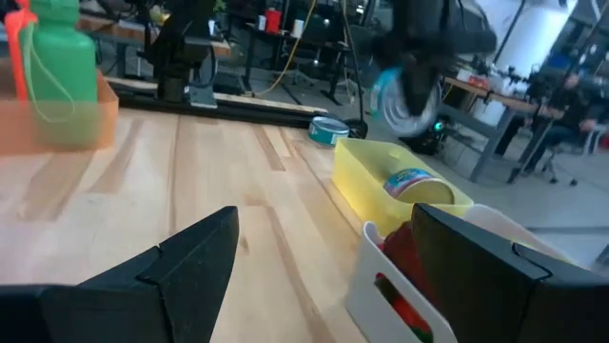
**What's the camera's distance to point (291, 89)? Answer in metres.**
4.24 m

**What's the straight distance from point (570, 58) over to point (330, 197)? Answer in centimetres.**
419 cm

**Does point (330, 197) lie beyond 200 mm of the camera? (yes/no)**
yes

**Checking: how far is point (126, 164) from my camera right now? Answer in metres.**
0.40 m

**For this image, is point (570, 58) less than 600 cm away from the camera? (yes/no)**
yes

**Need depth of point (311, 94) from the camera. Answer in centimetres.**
426 cm

